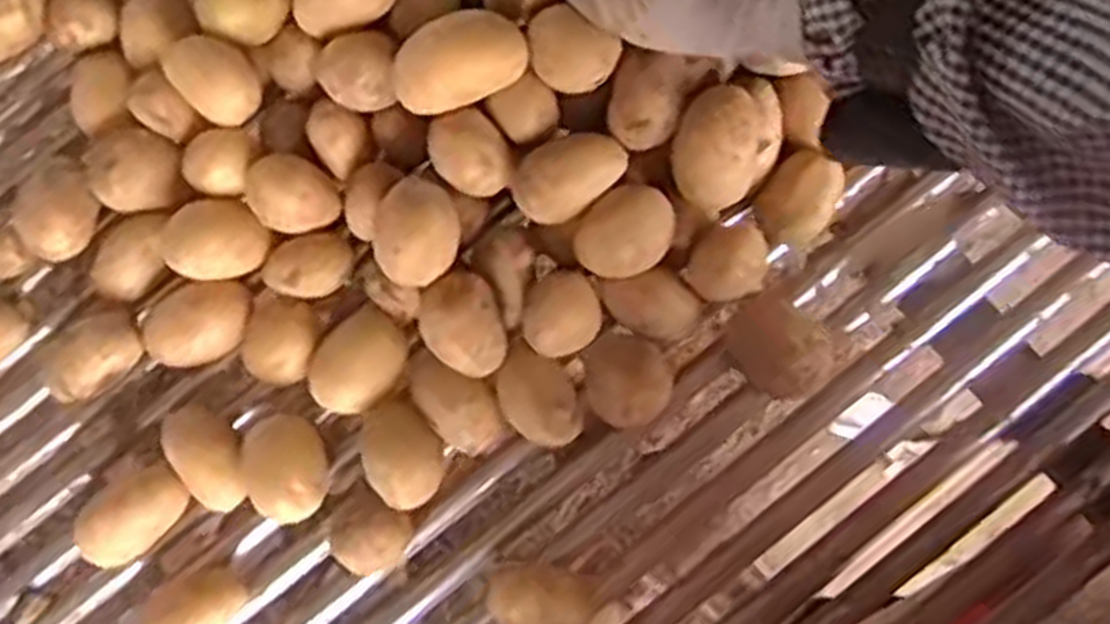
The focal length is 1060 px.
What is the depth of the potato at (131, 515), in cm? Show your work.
Endpoints: (80, 556), (177, 477)
Actual span ~ 7.3 cm
Apparent span = sqrt((177 - 80)**2 + (556 - 477)**2) = 125 px
Depth = focal length * actual span / apparent span = 1060 * 7.3 / 125 = 61.9 cm
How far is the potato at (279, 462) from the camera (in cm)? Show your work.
Endpoints: (285, 413), (285, 524)
Actual span ~ 6.5 cm
Apparent span = 524 - 413 = 111 px
Depth = focal length * actual span / apparent span = 1060 * 6.5 / 111 = 62.1 cm
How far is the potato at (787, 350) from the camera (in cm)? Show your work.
Endpoints: (738, 304), (832, 377)
Actual span ~ 6.8 cm
Apparent span = sqrt((832 - 738)**2 + (377 - 304)**2) = 119 px
Depth = focal length * actual span / apparent span = 1060 * 6.8 / 119 = 60.6 cm
